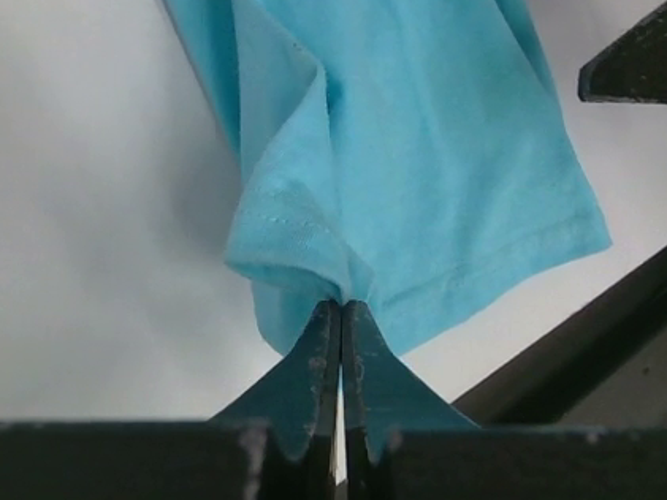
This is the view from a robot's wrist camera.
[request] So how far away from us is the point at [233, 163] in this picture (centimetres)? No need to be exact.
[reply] The depth is 21 cm.
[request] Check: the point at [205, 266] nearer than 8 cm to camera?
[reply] No
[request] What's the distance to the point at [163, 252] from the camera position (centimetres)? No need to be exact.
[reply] 20 cm, roughly.
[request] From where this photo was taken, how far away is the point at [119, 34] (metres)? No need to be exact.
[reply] Approximately 0.19 m.
